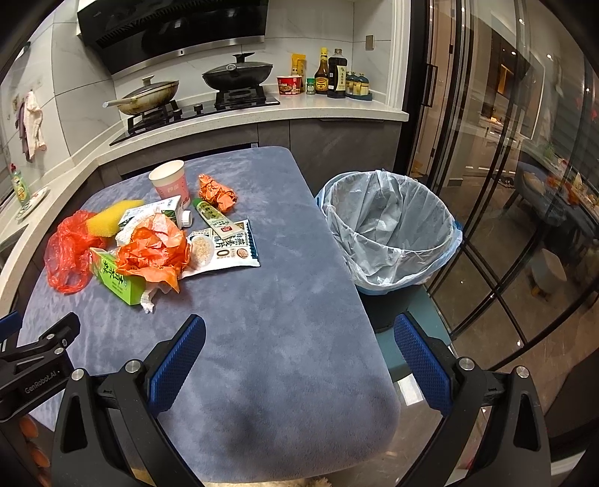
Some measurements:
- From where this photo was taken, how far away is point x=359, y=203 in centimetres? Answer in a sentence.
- In this image, the depth of point x=359, y=203 is roughly 49.4 centimetres.
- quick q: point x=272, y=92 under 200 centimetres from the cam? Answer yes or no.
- Yes
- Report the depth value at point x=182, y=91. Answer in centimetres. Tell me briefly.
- The scene depth at point x=182, y=91 is 95.3 centimetres.
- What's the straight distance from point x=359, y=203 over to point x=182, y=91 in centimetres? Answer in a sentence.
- A straight line from point x=359, y=203 to point x=182, y=91 would be 121.8 centimetres long.
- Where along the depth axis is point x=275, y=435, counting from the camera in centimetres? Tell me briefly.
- Point x=275, y=435 sits 16.0 centimetres from the camera.
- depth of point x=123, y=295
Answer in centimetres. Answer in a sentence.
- From the viewpoint of this photo, point x=123, y=295 is 23.0 centimetres away.
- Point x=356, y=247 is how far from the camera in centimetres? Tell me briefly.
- Looking through the camera, point x=356, y=247 is about 33.1 centimetres away.
